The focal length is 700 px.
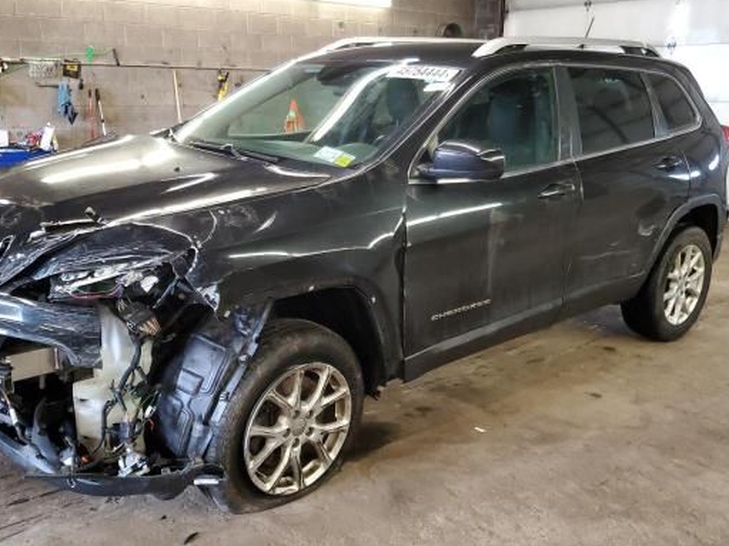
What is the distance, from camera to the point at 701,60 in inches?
351

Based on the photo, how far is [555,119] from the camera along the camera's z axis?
3247 millimetres

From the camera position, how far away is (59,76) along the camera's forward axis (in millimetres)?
7108

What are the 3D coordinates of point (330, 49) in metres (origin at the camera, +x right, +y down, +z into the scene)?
(-0.18, -1.16, 3.63)

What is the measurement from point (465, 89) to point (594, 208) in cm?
97

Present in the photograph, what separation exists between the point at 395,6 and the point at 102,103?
4477 millimetres

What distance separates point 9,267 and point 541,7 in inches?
387

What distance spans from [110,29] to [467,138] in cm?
580

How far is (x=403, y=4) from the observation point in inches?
392

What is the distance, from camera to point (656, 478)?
286 centimetres

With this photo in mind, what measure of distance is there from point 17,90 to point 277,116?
4.81m

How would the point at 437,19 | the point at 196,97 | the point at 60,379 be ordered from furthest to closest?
the point at 437,19 → the point at 196,97 → the point at 60,379

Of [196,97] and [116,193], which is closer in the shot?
[116,193]

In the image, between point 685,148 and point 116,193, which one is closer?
point 116,193

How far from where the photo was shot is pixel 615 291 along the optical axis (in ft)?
12.2

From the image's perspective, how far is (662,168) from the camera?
3779 millimetres

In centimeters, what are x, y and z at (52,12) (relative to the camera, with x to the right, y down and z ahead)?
(-315, -263, 696)

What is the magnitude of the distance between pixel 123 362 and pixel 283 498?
79 centimetres

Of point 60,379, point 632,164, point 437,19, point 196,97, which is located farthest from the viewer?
point 437,19

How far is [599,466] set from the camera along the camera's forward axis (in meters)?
2.93

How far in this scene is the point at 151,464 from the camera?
7.24 ft

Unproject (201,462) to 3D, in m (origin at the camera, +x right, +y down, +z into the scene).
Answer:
(-0.53, 0.61, 2.25)
